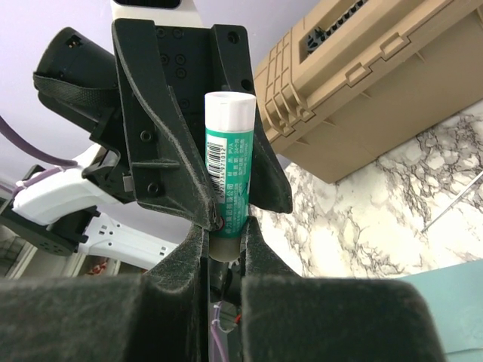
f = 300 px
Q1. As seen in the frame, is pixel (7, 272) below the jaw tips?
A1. yes

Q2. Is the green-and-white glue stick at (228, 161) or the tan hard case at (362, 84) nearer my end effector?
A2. the green-and-white glue stick

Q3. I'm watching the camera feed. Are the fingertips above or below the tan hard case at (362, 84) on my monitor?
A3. below

